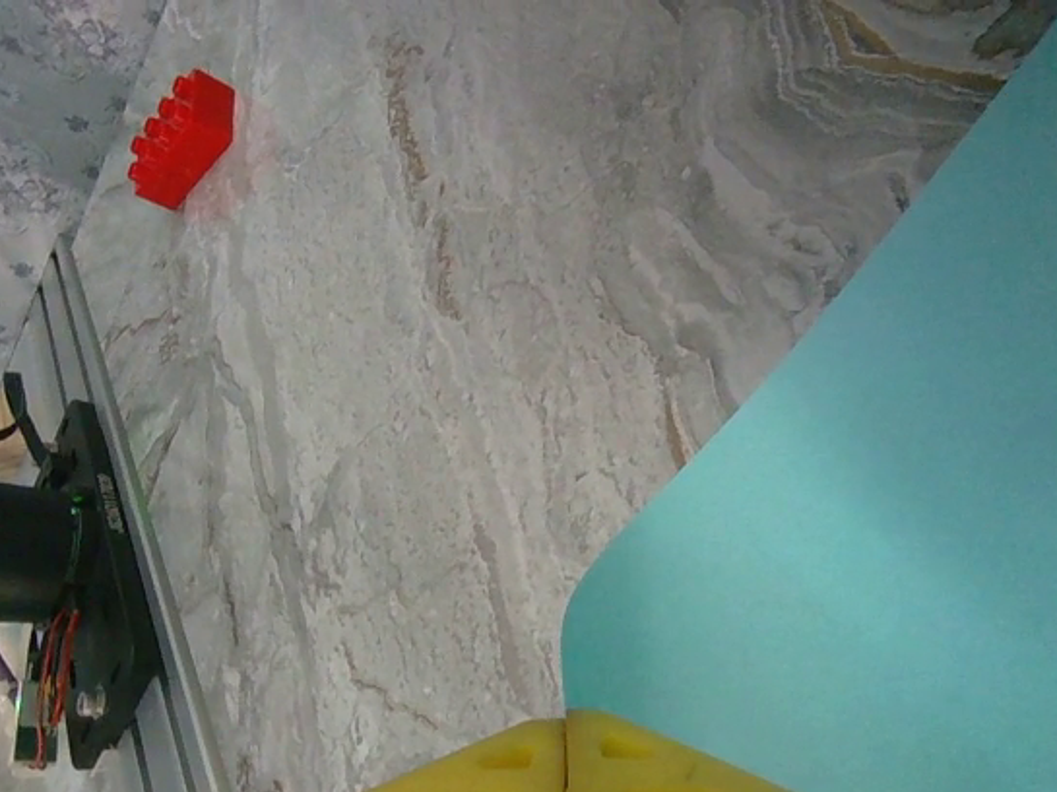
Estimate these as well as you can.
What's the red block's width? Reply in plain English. The red block measures 3.5 centimetres across.
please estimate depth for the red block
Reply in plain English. Looking through the camera, the red block is about 34.5 centimetres away.
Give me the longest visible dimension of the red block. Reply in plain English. Judging from the image, the red block is about 6.9 centimetres long.
